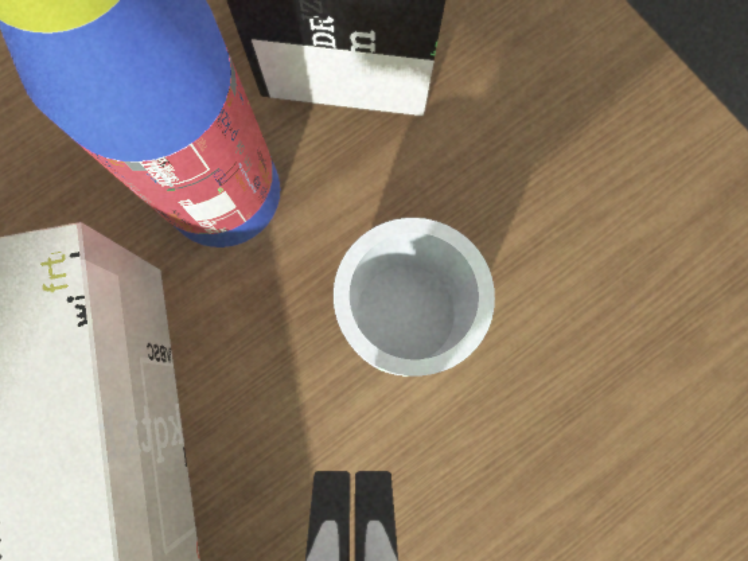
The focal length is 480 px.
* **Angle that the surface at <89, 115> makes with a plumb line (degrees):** 22 degrees
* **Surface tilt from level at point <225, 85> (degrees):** 89 degrees
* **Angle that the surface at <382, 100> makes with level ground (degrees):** 90 degrees
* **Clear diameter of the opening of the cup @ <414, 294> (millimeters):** 38 mm
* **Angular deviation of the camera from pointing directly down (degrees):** 14 degrees
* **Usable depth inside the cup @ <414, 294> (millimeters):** 32 mm
